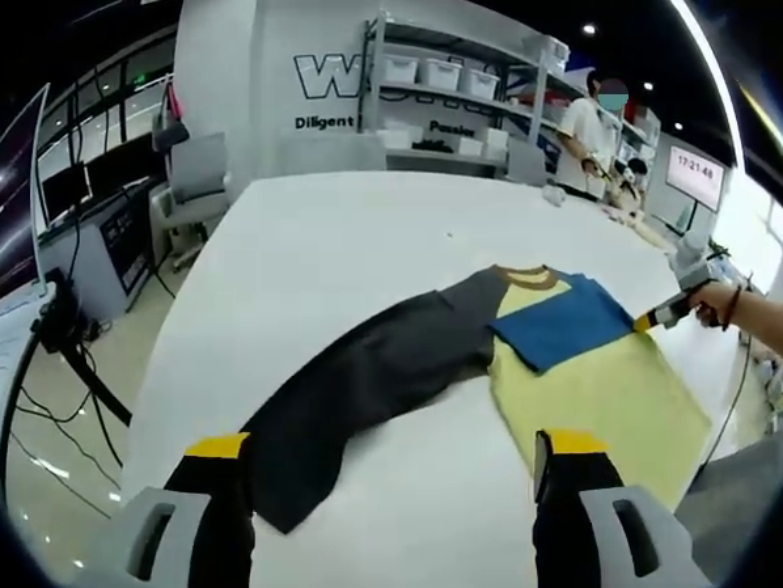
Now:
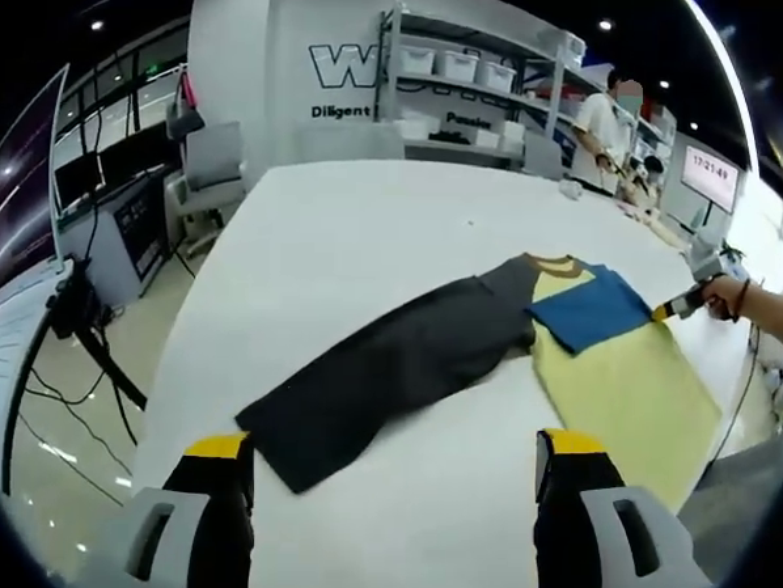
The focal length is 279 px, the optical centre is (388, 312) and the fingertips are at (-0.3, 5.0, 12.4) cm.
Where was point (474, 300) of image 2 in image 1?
[435, 316]
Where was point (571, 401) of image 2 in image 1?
[537, 420]
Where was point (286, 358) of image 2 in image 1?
[270, 372]
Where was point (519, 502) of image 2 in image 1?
[505, 510]
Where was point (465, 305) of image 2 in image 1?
[425, 321]
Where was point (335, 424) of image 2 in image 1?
[311, 443]
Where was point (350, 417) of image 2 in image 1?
[324, 435]
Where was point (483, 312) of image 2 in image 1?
[442, 328]
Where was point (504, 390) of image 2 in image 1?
[459, 411]
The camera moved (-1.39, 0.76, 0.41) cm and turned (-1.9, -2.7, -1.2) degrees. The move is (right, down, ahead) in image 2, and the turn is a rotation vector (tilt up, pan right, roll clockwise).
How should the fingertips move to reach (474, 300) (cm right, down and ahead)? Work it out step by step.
In image 1: (435, 316)
Lens distortion: too large to triangulate
Depth by eye ≈ 32.3 cm
Right of the camera ≈ 10.3 cm
Down from the camera ≈ -1.5 cm
From the fingertips = (right, down, depth) - fingertips = (10.3, -1.5, 32.3) - (-0.3, 5.0, 12.4) = (10.6, -6.5, 19.9) cm
If I closed now, would that point be between the fingertips? no
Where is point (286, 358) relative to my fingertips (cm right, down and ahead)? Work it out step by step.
In image 1: (270, 372)
Lens distortion: small
Corrected for the turn = (270, 372) rotated by (1.9, 2.7, 1.2) degrees = (285, 359)
Shift in x = 285 - 286 = -1 px, too small to triangulate
Depth by eye ≈ 25.5 cm
Right of the camera ≈ -10.0 cm
Down from the camera ≈ 4.4 cm
From the fingertips = (right, down, depth) - fingertips = (-10.0, 4.4, 25.5) - (-0.3, 5.0, 12.4) = (-9.7, -0.6, 13.1) cm
If I closed now, would that point be between the fingertips? no
